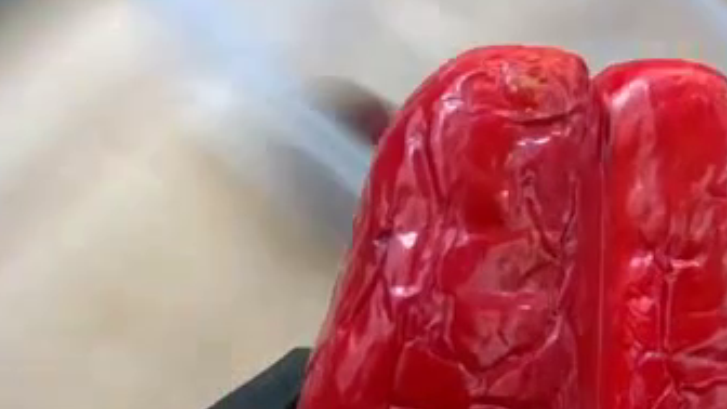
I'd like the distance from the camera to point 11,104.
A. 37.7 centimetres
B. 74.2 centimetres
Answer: A
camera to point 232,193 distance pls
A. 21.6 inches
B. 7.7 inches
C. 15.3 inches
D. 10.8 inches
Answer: C
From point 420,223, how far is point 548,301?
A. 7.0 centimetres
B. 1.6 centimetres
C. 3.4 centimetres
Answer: B
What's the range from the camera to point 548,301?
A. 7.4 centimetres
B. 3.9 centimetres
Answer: A
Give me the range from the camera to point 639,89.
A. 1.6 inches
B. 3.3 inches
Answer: B
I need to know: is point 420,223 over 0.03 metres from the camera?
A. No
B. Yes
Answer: B
